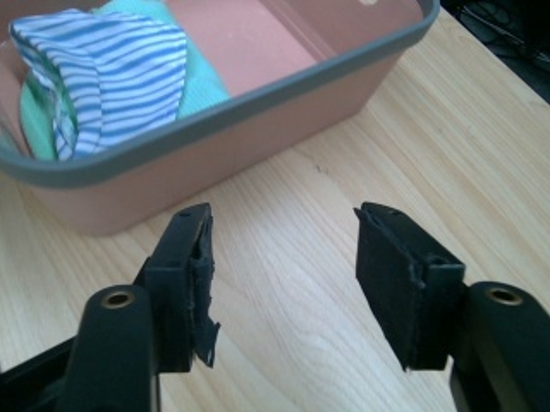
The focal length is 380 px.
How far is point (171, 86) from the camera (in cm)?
24.3
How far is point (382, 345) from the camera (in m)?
0.22
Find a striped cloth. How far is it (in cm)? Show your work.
Pixel: (105, 59)
Edge pixels: (45, 91), (184, 36)
Span in pixels = √((184 − 45)² + (91 − 36)²) = 149 px
Actual span ≈ 9.7 cm
Depth = focal length × actual span ÷ span in pixels = 380 × 9.7 ÷ 149 = 24.7 cm
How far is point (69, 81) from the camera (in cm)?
22.2
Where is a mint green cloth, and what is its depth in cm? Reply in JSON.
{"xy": [205, 90], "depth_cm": 24.4}
